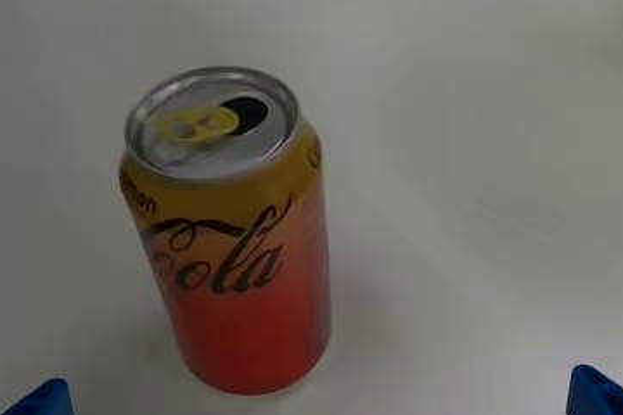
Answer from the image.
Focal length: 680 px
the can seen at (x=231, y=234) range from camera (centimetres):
19.9
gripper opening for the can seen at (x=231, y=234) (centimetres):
6.0
